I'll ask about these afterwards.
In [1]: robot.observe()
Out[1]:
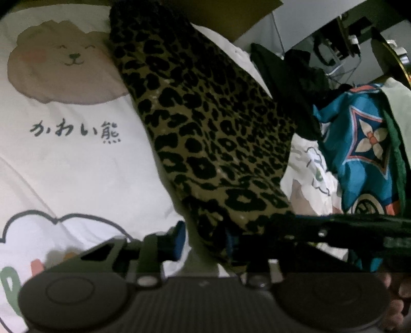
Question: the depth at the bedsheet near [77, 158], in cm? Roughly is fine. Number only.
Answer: 14

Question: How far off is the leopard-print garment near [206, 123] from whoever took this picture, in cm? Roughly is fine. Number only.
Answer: 21

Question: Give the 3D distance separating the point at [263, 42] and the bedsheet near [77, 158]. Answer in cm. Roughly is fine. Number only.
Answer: 59

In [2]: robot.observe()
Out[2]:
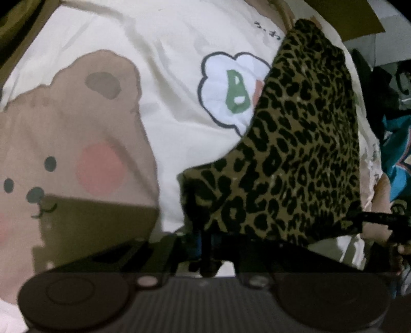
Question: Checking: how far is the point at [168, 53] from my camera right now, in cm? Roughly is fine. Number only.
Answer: 14

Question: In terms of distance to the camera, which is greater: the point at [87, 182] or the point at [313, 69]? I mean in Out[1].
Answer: point at [313, 69]

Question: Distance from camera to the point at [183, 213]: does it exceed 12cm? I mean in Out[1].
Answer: Yep

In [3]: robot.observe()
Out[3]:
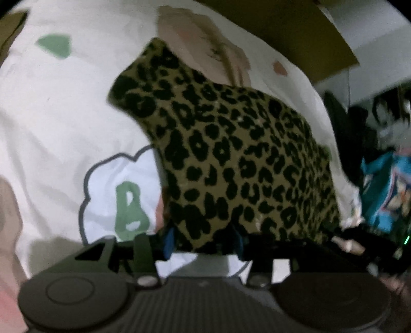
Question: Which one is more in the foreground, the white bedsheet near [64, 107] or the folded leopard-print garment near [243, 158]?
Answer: white bedsheet

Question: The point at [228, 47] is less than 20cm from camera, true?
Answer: Nope

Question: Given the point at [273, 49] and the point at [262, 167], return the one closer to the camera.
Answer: point at [262, 167]

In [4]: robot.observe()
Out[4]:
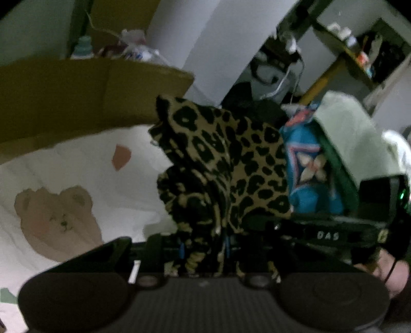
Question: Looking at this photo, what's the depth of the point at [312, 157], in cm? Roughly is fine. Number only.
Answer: 51

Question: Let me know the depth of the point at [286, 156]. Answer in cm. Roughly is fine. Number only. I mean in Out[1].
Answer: 31

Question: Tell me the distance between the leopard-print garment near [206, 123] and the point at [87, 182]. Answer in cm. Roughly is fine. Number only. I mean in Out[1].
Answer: 14

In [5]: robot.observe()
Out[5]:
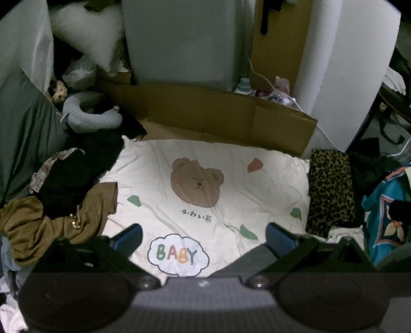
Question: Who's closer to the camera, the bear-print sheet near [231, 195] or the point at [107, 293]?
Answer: point at [107, 293]

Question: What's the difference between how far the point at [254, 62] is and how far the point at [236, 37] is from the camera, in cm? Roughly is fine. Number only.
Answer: 20

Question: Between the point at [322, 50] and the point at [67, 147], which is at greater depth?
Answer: point at [67, 147]

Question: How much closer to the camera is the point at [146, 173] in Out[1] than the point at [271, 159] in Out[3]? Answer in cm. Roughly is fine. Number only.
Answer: 3

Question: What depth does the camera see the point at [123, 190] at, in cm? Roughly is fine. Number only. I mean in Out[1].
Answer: 16

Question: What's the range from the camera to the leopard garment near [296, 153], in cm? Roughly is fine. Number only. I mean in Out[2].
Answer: 20

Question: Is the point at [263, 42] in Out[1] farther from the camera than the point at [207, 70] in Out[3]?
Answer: Yep

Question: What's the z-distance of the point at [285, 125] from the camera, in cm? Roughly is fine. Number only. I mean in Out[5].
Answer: 64

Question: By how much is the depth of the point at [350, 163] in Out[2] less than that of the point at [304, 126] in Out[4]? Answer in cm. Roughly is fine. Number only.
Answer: 22

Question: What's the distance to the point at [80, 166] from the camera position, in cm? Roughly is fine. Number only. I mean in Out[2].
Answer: 12

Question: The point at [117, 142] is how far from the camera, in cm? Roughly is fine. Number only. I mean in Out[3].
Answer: 14

